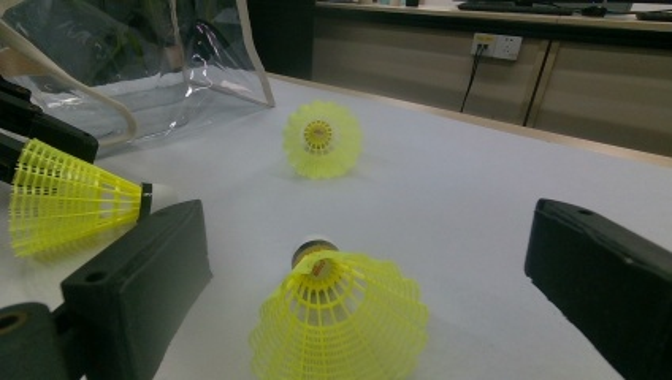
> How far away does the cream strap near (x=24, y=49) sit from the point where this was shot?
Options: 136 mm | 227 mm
227 mm
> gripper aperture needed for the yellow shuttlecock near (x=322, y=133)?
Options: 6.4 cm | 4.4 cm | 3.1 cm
6.4 cm
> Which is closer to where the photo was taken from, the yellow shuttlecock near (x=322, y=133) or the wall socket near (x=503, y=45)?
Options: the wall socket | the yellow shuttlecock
the yellow shuttlecock
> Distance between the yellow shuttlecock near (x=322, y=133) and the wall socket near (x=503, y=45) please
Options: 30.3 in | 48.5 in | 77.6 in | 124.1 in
48.5 in
